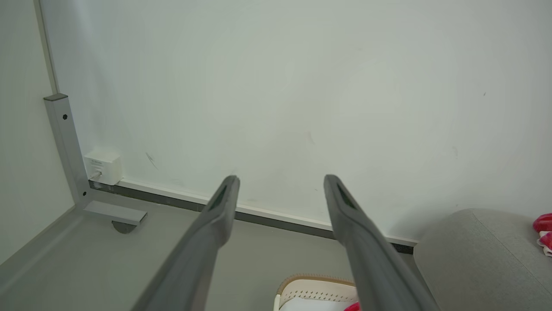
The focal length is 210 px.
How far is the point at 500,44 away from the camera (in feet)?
1.554

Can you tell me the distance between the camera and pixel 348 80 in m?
0.539

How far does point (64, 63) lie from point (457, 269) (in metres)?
1.173

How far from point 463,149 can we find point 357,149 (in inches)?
12.47

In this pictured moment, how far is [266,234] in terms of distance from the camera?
29.87 inches

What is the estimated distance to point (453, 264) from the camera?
52.5 cm

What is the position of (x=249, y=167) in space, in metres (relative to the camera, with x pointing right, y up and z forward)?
(-0.086, -0.009, 0.679)

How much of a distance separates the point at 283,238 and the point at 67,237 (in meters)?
0.652

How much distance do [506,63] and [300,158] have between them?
1.893 ft

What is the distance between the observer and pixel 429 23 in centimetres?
46.8

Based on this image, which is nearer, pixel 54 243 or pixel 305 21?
pixel 305 21

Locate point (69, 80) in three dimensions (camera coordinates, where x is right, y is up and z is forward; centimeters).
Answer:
(-58.9, 23.9, 57.0)

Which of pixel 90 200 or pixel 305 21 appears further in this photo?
pixel 90 200

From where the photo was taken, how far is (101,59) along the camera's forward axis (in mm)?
542

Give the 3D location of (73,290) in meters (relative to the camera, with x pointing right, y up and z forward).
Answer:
(-0.487, -0.301, 0.474)

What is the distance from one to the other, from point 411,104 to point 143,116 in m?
0.755

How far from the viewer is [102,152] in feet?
2.184

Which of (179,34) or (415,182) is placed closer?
(179,34)

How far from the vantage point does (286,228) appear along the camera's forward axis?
78.9 centimetres

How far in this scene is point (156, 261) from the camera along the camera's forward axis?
584 millimetres

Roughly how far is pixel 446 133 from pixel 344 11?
43.6 cm
